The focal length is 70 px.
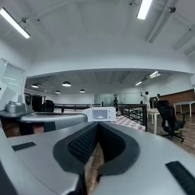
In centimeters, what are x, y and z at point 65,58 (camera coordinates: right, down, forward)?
(-120.5, -139.4, 224.7)

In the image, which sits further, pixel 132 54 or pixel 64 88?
pixel 64 88

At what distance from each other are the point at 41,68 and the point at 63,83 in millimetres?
1523

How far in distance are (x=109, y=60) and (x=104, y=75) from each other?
319.6cm

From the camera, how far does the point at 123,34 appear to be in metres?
1.967

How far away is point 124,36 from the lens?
6.671ft

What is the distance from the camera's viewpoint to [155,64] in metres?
1.876

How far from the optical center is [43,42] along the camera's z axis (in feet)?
7.302

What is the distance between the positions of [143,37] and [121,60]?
1556 millimetres

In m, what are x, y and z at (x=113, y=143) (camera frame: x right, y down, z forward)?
(0.019, 0.056, 0.077)

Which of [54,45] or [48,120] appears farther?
[54,45]

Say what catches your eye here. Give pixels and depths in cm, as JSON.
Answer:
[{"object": "microwave", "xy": [100, 114], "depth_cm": 134.1}]

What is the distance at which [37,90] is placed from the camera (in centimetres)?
487.9

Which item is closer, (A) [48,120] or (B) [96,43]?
(A) [48,120]

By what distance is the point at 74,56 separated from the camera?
2211mm

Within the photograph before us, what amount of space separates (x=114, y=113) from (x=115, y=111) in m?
0.052

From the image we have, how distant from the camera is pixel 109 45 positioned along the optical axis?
2110mm

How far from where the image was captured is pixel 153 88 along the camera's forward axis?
4.755m
